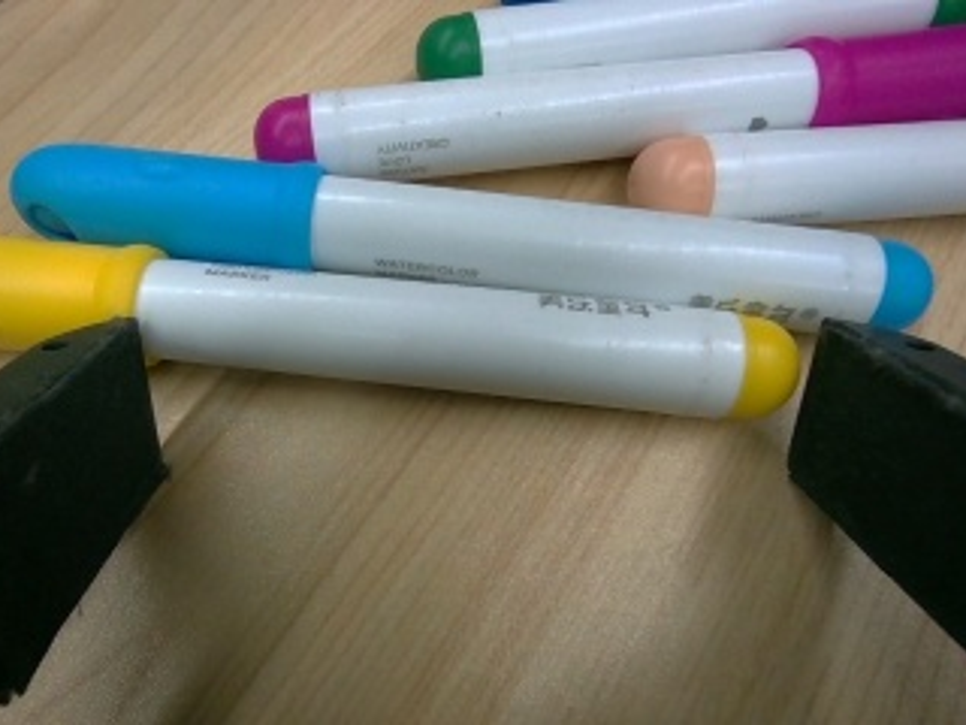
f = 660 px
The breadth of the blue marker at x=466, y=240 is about 1.3 centimetres.
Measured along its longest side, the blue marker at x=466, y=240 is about 13.3 centimetres.
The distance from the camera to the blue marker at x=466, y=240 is 9.3 centimetres.
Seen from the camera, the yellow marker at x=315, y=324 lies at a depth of 8.7 centimetres.
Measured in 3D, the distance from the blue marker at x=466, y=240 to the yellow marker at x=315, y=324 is 2.4 centimetres.
